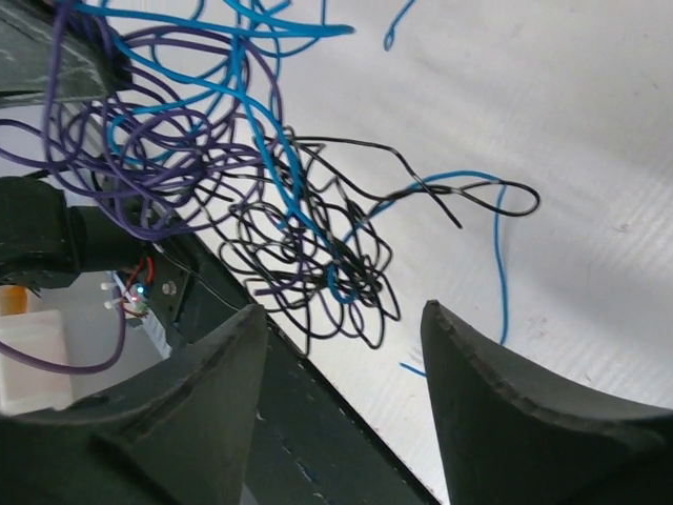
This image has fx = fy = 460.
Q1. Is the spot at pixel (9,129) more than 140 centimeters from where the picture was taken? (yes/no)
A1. no

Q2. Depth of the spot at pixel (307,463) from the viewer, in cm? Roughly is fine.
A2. 32 centimeters

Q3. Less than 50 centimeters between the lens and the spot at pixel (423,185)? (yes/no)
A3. yes

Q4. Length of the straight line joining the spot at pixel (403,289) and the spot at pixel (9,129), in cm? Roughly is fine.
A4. 63 centimeters

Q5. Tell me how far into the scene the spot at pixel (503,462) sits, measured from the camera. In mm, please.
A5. 72 millimeters

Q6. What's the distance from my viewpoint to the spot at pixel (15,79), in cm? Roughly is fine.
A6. 12 centimeters

